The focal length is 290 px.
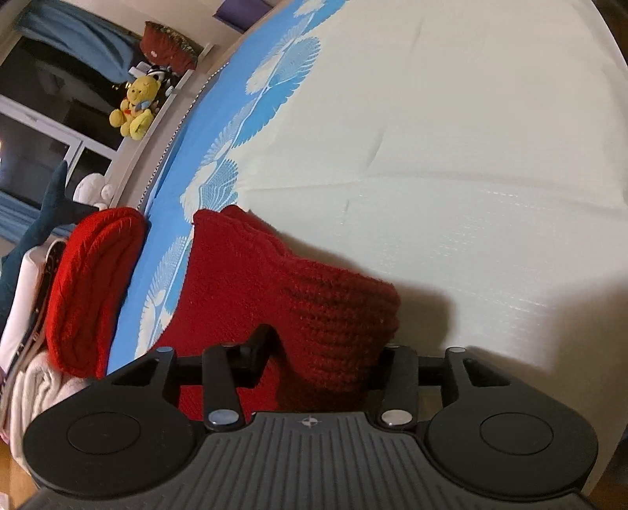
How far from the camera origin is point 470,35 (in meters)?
0.174

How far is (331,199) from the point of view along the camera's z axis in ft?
0.759

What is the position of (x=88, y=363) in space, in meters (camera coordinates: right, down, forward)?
(-0.742, 0.336, 0.731)

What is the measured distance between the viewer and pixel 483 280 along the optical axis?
12.7cm

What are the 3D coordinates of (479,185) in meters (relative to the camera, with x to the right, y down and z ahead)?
(0.095, -0.043, 0.143)

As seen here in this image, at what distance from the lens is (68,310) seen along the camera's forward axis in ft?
2.173

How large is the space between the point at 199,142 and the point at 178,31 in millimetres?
1067

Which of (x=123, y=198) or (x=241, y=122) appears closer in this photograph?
(x=241, y=122)

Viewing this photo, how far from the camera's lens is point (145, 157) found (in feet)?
3.966

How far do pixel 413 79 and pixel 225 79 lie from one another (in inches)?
37.92

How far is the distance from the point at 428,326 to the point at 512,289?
1.89 inches

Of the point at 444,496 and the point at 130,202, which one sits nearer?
the point at 444,496

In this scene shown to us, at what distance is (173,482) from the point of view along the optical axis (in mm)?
36

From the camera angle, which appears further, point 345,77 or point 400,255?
point 345,77

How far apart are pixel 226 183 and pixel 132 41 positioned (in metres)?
2.082

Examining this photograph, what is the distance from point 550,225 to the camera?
0.106 m

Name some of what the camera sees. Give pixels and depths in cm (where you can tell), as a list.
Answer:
- red knit garment [274,290]
- pale bedsheet [451,137]: 16.6 cm
- yellow plush bear [136,106]: 119.7 cm

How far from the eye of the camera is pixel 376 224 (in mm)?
190
